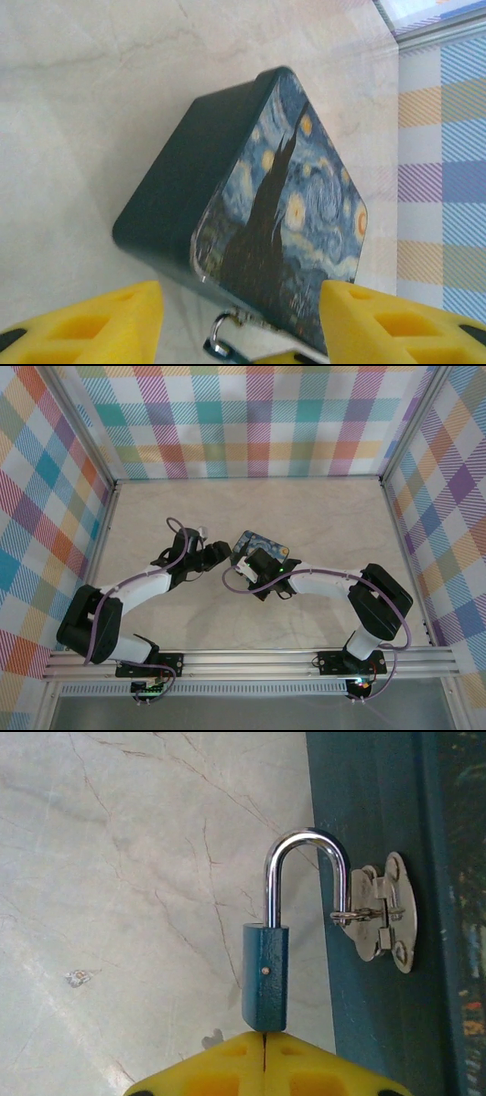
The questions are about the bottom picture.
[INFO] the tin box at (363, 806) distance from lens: 8.2 cm
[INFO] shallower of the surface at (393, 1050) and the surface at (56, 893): The surface at (393, 1050)
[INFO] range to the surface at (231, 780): 13.0 cm
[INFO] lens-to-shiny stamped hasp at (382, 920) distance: 7.4 cm
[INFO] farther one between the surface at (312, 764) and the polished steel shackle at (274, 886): The surface at (312, 764)
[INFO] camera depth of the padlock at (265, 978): 8.5 cm
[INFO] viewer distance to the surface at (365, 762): 7.8 cm
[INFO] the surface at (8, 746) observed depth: 12.5 cm
